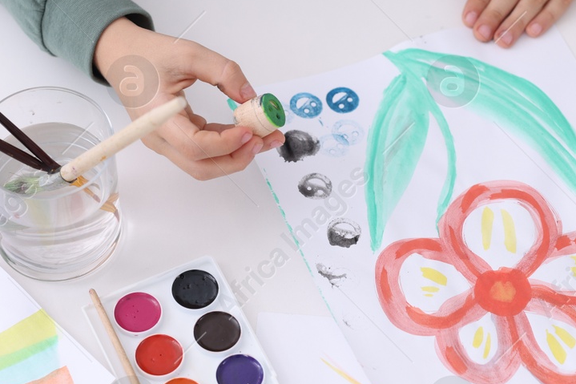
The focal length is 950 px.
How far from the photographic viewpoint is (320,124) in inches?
32.9

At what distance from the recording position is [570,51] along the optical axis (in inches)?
34.9

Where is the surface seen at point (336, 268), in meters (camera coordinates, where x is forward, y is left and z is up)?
(0.76, -0.04, -0.06)

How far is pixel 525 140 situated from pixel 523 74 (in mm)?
77

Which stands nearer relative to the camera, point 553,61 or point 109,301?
point 109,301

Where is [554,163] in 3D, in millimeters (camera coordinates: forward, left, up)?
(813, -227, 24)

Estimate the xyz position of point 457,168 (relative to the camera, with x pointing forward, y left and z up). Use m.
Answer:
(0.81, -0.14, 0.02)

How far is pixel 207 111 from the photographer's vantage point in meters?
0.86

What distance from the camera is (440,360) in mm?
717

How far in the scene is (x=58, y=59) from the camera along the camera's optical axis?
890 millimetres

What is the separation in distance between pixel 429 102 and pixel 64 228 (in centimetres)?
34

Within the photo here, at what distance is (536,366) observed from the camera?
2.34ft

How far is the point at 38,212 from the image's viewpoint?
0.72 metres

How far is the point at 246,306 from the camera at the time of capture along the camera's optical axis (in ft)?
2.45

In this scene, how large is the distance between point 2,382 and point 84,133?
8.3 inches

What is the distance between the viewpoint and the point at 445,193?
798mm

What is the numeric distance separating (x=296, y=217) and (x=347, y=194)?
49 millimetres

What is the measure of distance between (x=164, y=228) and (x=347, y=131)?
0.18 m

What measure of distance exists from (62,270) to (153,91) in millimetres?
171

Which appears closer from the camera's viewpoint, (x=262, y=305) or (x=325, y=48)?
(x=262, y=305)
